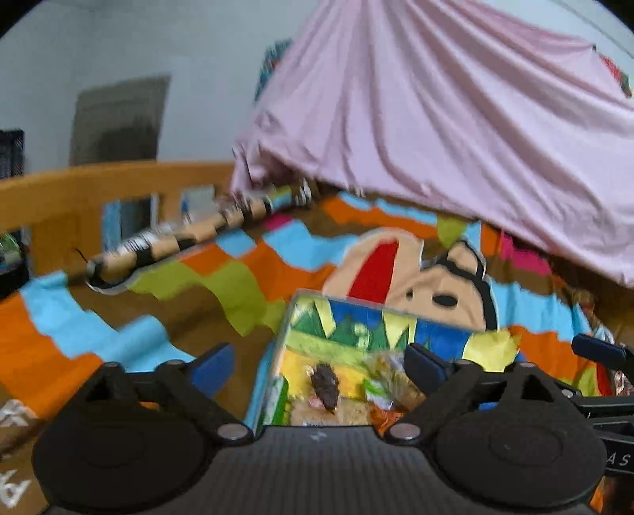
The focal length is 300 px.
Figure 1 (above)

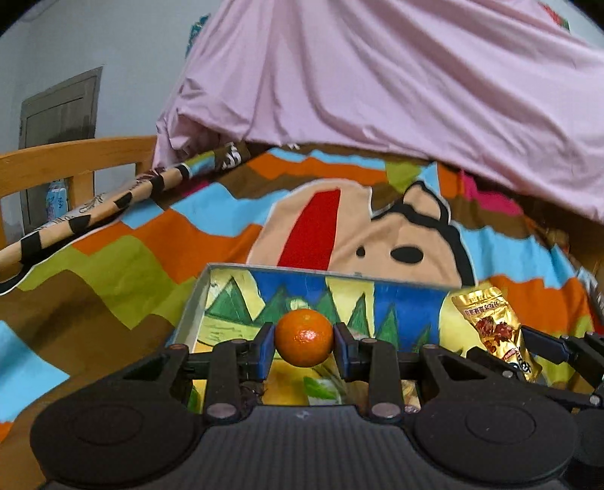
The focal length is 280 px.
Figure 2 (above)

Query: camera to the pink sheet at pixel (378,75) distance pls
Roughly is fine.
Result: About 50cm.
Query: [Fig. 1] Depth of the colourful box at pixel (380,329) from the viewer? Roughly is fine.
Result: About 39cm.
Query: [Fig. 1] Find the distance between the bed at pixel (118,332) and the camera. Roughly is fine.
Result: About 19cm.
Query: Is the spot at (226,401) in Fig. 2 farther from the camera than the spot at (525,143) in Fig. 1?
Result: No.
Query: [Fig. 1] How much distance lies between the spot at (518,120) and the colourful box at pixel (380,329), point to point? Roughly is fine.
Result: About 59cm.
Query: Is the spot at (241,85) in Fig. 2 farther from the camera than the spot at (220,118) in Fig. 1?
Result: No.
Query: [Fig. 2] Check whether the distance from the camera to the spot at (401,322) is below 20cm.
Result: No.
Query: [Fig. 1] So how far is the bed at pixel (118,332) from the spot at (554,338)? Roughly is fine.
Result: About 61cm.
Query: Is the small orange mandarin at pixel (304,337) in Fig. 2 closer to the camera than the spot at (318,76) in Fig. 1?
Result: Yes.
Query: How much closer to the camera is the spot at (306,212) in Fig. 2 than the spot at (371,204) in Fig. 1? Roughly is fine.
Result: 24cm.
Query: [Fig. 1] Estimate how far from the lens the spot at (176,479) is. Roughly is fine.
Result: About 4cm.
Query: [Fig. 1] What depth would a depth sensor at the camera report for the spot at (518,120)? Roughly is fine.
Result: About 49cm.
